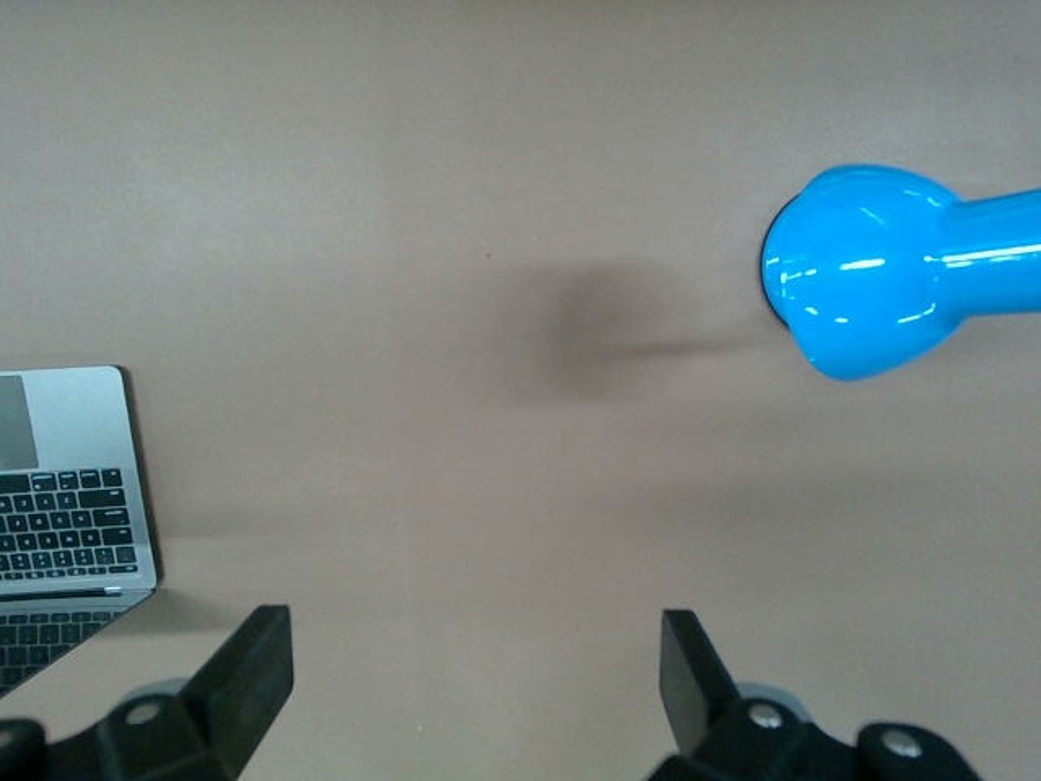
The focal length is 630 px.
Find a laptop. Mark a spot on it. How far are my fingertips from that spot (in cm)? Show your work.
Where the fingertips would meet: at (483, 622), depth ≈ 16.4 cm
Laptop: at (77, 552), depth ≈ 57.1 cm
Forward = object depth - fingertip depth = 57.1 - 16.4 = 40.7 cm
Right of the fingertips ≈ -39.9 cm
Down from the fingertips ≈ 8.6 cm
Distance = √(forward² + right² + down²) = √(40.7² + (-39.9)² + 8.6²) = 57.6 cm
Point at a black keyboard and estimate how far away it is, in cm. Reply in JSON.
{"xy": [62, 519], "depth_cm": 56.5}
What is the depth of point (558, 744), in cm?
63.0
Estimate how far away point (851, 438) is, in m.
0.585
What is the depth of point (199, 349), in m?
0.552
